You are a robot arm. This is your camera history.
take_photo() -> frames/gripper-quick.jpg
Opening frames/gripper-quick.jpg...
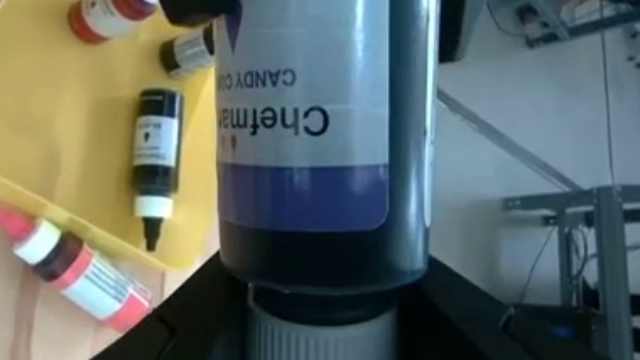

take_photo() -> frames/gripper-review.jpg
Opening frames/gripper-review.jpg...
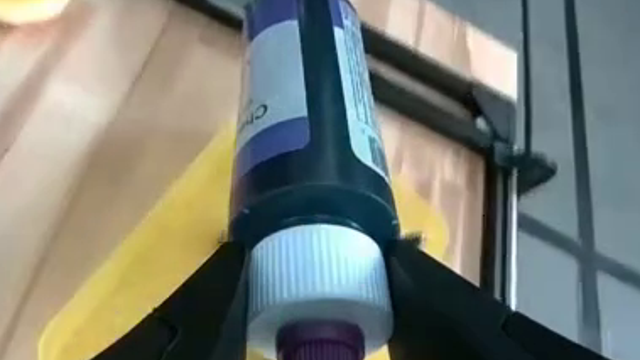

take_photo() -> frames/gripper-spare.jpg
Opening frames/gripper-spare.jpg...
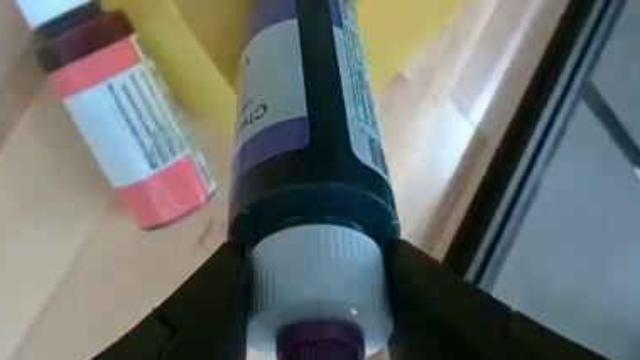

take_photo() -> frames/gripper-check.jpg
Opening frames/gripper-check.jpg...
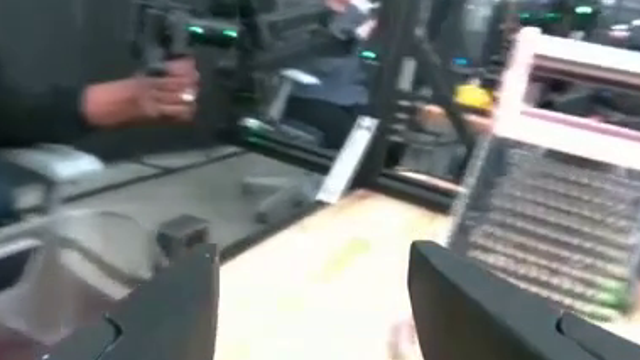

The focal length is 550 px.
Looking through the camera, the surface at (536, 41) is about 38.3 centimeters away.
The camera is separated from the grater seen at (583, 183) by 35.6 centimeters.
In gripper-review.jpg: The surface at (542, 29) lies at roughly 249.5 centimeters from the camera.
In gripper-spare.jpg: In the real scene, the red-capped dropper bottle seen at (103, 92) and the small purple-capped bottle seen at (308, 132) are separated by 10.0 centimeters, point to point.
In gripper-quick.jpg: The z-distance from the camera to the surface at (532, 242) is 323.8 centimeters.
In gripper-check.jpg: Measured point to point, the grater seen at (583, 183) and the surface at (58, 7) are 291.4 centimeters apart.
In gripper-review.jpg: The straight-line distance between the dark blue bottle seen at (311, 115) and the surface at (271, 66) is 2.2 centimeters.
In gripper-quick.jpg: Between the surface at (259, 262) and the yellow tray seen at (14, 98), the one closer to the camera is the surface at (259, 262).
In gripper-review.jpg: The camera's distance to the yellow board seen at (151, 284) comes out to 38.1 centimeters.
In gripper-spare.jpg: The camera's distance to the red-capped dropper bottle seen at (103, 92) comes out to 18.0 centimeters.
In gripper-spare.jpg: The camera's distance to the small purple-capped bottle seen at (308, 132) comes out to 11.2 centimeters.
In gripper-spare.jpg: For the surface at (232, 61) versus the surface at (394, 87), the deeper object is the surface at (394, 87).
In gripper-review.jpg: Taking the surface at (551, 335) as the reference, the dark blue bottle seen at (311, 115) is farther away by 4.5 centimeters.
